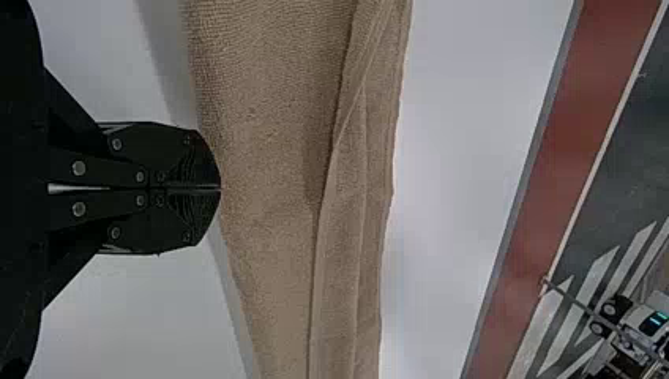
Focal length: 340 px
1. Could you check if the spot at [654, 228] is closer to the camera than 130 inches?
Nope.
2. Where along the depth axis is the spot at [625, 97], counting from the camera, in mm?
Around 2346 millimetres.
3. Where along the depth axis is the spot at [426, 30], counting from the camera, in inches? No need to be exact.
Around 11 inches.
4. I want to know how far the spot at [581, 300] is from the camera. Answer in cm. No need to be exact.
About 430 centimetres from the camera.
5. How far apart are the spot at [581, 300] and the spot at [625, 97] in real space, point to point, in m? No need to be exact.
About 3.05 metres apart.
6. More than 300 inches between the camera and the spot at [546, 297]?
Nope.
